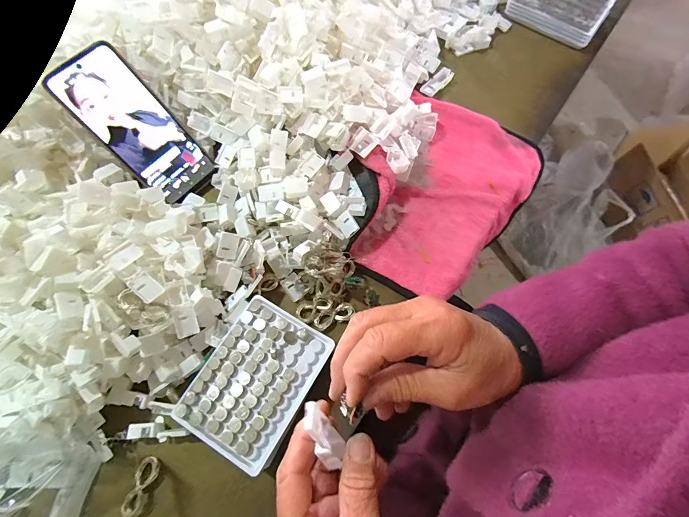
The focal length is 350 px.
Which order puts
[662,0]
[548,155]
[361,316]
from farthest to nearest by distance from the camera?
[662,0] > [548,155] > [361,316]

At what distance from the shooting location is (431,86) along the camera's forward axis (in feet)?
1.59

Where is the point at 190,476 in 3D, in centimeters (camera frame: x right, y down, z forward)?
(-14.4, 20.3, 32.8)

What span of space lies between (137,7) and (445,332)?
0.43 meters

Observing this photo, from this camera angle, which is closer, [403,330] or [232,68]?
[403,330]

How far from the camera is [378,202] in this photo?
385 mm

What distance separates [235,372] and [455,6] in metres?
0.60

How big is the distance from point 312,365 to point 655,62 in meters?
1.99

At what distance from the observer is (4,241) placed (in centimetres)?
32.3

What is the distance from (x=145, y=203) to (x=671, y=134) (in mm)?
1545

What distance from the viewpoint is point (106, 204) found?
34.5 cm

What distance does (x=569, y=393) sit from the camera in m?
0.21

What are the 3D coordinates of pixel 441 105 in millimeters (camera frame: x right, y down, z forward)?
(127, -199, 459)

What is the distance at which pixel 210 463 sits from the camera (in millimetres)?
332

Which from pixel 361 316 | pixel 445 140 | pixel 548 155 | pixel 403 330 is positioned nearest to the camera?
pixel 403 330

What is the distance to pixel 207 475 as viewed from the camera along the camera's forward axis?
0.33m

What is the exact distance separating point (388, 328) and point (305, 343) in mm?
138

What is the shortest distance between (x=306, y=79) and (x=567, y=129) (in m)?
1.41

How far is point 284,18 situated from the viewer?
374mm

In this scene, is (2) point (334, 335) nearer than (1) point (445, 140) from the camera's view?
Yes

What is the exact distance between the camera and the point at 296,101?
0.39 metres

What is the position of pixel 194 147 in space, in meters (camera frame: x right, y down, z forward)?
(-0.175, -0.130, 0.411)

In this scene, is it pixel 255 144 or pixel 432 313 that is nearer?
pixel 432 313
